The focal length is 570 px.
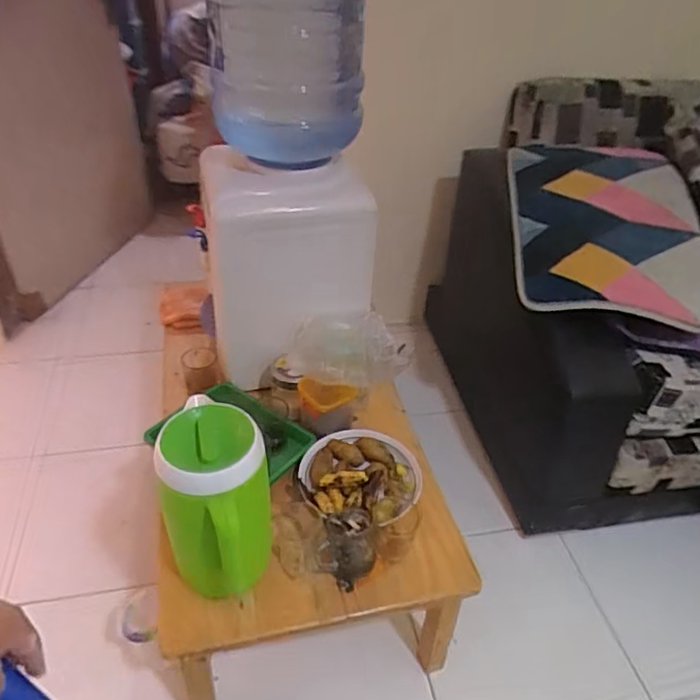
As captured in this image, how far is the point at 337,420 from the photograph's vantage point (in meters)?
1.150

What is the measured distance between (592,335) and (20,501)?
1.327 m

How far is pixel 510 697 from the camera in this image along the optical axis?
3.488ft

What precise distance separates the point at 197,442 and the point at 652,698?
0.955 meters

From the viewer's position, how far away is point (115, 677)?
1028mm

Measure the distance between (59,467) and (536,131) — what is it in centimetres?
149.6

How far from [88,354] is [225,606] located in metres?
1.100

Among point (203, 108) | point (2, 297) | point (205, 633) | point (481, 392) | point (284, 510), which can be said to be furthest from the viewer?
point (203, 108)

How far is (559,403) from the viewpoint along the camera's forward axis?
1.173m

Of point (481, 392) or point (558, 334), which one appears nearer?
point (558, 334)

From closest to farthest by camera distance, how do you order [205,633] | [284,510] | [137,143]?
[205,633], [284,510], [137,143]

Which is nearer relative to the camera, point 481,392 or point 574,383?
point 574,383

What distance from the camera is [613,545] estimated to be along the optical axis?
1265mm

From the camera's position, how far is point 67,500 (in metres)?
1.364

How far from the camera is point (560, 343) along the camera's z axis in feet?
3.683

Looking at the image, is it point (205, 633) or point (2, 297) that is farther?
point (2, 297)

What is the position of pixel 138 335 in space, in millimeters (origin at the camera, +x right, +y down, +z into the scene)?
(-636, -43, 1719)

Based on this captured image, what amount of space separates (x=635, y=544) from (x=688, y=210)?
0.727 m

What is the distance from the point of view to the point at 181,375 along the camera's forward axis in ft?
3.987

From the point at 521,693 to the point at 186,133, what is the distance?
73.76 inches

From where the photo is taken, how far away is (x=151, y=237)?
6.821ft

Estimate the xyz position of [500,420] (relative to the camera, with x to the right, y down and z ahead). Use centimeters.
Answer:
(33.4, 15.6, 126.9)

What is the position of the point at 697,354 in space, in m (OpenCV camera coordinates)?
(0.666, 0.009, 1.095)
